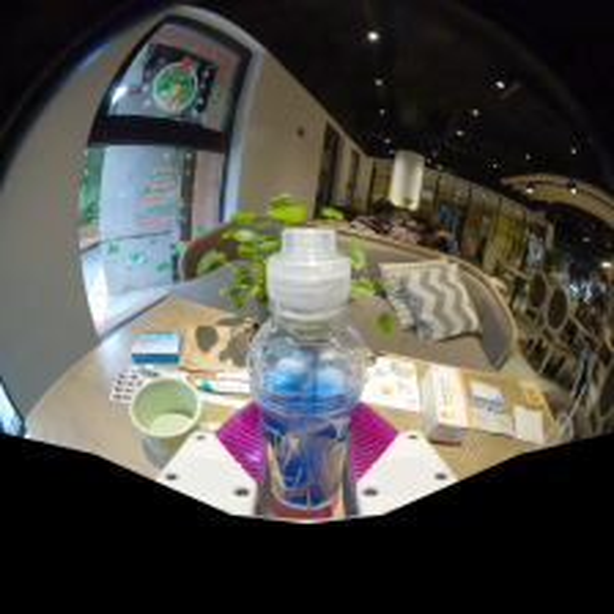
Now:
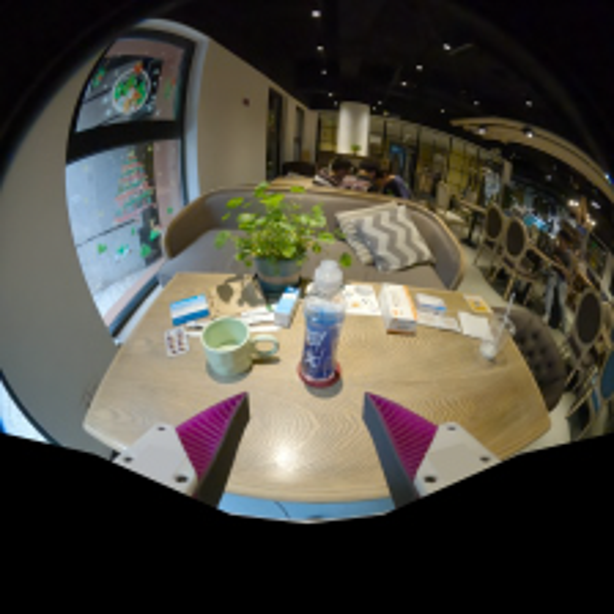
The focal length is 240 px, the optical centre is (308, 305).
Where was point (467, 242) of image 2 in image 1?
[512, 312]
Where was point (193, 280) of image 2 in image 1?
[182, 311]
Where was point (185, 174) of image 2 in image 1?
[223, 194]
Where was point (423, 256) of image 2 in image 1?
[471, 325]
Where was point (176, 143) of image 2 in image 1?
[220, 158]
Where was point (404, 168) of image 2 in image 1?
[451, 228]
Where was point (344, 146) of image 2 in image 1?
[396, 198]
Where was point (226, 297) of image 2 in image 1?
[205, 345]
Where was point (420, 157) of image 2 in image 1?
[469, 218]
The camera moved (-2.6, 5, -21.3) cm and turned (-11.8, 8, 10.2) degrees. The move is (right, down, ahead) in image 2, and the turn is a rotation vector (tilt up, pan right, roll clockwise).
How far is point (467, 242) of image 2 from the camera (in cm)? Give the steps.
Match in image 1: (512, 312)
Lens distortion: too large to triangulate
Depth ≈ 356.7 cm
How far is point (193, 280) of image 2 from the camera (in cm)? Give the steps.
Match in image 1: (182, 311)
Lens distortion: too large to triangulate
Depth ≈ 73.0 cm
